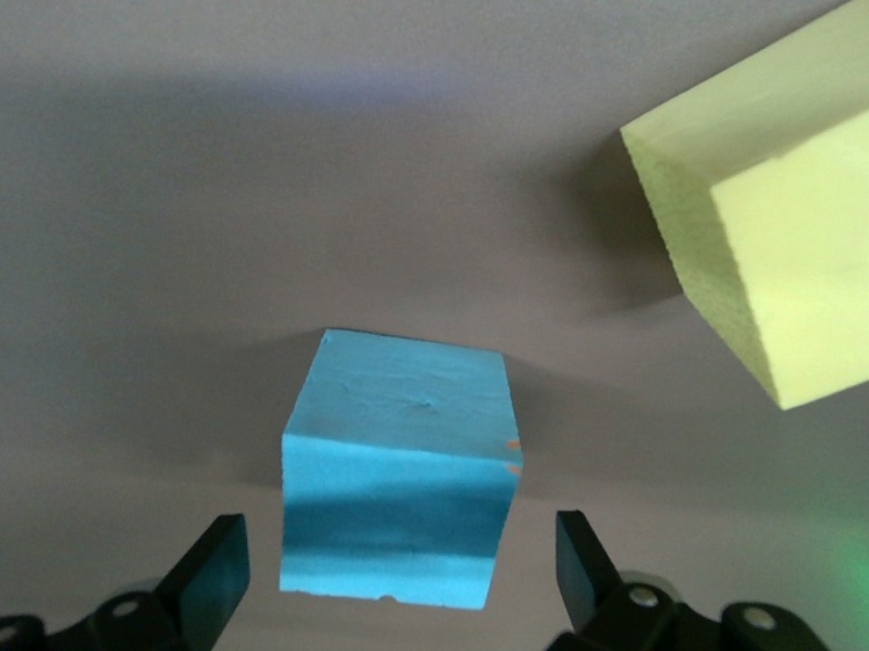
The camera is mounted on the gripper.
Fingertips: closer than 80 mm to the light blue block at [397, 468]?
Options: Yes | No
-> Yes
